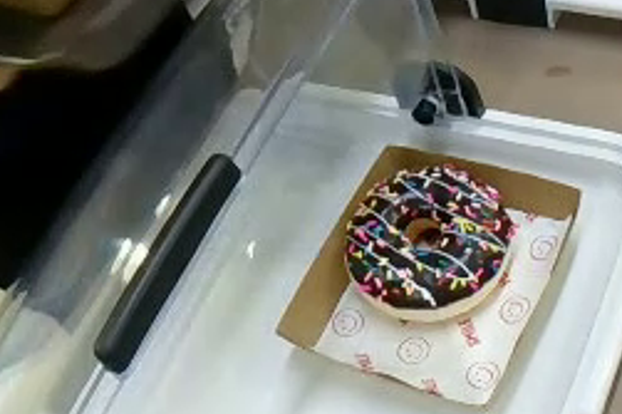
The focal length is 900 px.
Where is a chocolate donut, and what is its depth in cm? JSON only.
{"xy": [432, 231], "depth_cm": 49.6}
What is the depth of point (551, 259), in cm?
49.3
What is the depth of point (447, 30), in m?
0.642
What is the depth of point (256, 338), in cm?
52.2
